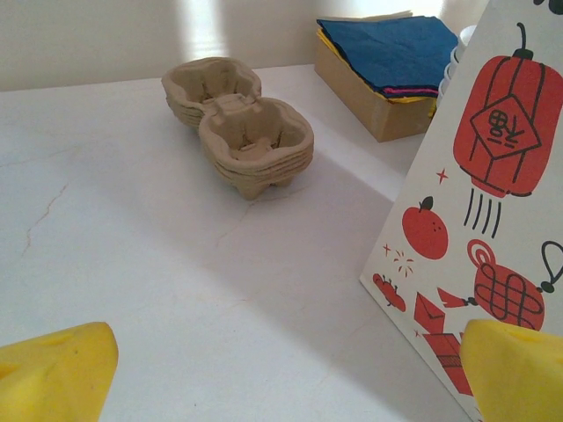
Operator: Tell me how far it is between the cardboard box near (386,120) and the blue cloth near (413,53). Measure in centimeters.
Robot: 13.7 centimetres
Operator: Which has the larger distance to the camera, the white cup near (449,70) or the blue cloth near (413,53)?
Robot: The blue cloth
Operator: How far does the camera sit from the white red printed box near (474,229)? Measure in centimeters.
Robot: 18.1 centimetres
